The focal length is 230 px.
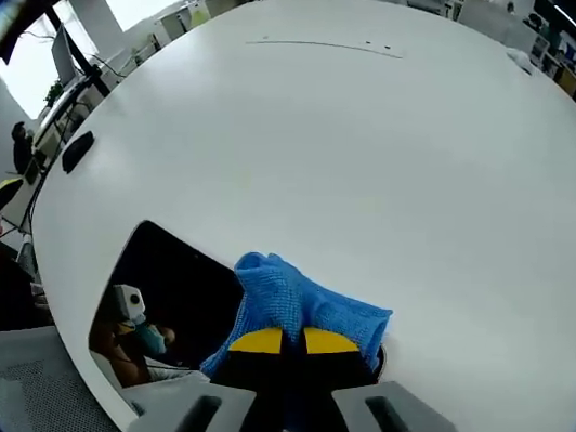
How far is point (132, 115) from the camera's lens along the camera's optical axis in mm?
313

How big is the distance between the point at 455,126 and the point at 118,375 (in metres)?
0.406

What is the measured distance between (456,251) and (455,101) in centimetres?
20.5

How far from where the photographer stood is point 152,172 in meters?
0.218

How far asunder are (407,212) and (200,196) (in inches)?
6.62

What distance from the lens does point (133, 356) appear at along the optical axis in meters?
0.125

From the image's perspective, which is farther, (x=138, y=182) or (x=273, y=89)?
(x=273, y=89)

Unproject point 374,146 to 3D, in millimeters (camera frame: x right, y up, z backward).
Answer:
(75, 61, -182)

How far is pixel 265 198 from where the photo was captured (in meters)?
0.175

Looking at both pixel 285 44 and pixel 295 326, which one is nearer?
pixel 295 326

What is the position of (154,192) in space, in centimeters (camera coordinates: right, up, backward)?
(-13.6, 2.6, -20.3)

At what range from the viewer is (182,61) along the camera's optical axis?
15.36 inches

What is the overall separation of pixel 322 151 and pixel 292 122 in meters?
0.049

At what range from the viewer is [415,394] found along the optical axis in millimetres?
92

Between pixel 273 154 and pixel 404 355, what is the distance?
185 mm

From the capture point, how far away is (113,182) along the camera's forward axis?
0.232 meters

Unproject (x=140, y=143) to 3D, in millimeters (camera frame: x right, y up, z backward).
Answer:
(-202, 103, -255)

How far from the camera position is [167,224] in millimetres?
180

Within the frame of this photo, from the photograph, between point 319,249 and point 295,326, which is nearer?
point 295,326

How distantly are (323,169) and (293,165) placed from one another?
0.025 meters

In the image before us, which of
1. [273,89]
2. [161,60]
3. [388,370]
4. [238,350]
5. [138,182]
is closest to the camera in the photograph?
[238,350]

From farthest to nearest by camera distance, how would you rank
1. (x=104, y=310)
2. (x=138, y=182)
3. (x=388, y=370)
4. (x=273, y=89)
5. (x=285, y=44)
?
(x=285, y=44), (x=273, y=89), (x=138, y=182), (x=104, y=310), (x=388, y=370)

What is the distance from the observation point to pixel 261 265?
0.115 meters
